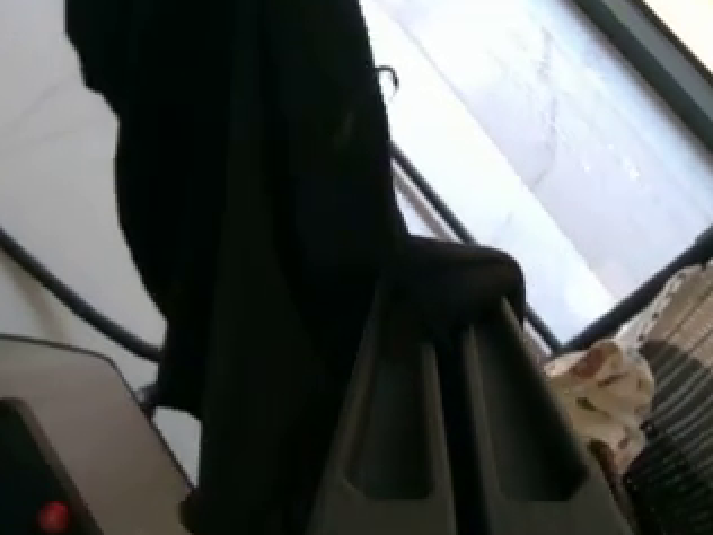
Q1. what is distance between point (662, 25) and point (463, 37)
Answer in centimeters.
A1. Somewhere around 38.7 centimeters.

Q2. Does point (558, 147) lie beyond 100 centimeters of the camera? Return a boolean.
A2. True

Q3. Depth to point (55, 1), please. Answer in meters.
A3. It's 1.215 meters away.

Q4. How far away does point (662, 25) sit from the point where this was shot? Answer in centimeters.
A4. That's 141.9 centimeters.

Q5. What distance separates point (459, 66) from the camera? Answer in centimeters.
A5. Point (459, 66) sits about 140.5 centimeters away.

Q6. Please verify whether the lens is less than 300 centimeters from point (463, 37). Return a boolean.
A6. True

